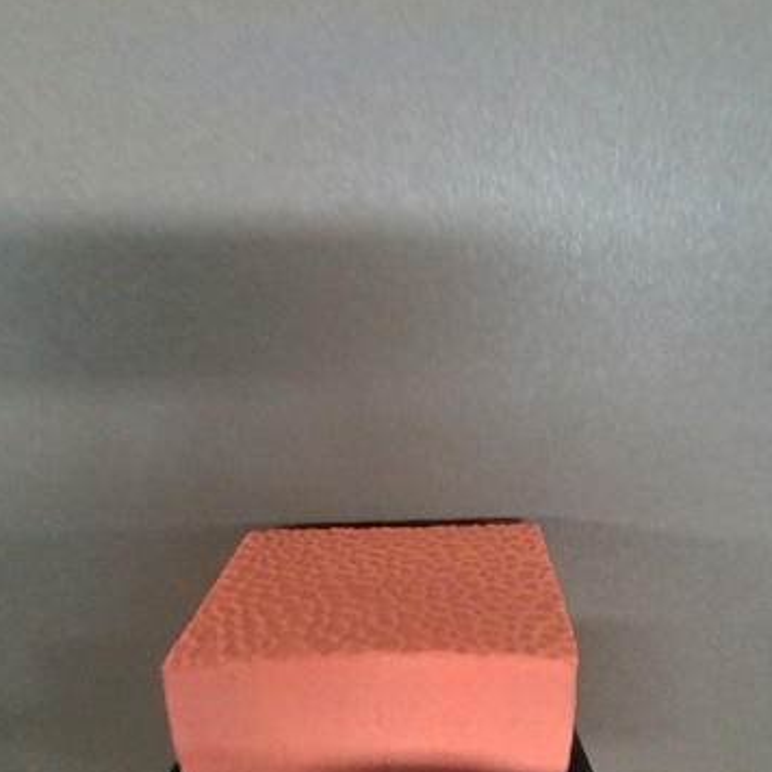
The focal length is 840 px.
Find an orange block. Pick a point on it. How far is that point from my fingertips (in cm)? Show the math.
Where the fingertips would meet: at (392, 749), depth ~ 16.4 cm
Orange block: at (371, 679), depth ~ 11.7 cm
Ahead = object depth - fingertip depth = 11.7 - 16.4 = -4.7 cm
Right of the fingertips ~ 0.0 cm
Down from the fingertips ~ -2.7 cm
Distance = sqrt(ahead**2 + right**2 + down**2) = sqrt((-4.7)**2 + 0.0**2 + (-2.7)**2) = 5.4 cm
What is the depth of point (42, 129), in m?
0.15
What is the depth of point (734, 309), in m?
0.16
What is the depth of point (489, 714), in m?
0.12
